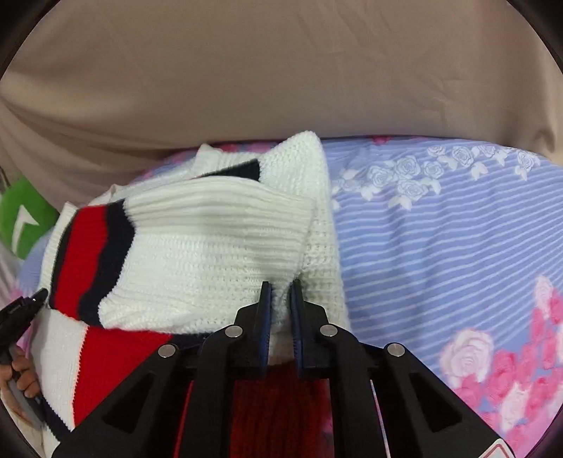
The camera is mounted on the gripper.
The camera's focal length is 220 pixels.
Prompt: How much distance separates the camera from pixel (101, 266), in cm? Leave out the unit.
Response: 15.1

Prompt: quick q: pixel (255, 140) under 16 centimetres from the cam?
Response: No

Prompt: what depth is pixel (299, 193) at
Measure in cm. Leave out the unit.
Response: 15.2

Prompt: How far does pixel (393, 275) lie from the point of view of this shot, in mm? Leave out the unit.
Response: 114

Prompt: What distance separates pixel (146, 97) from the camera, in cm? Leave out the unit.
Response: 15.6

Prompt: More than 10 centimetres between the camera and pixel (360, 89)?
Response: Yes

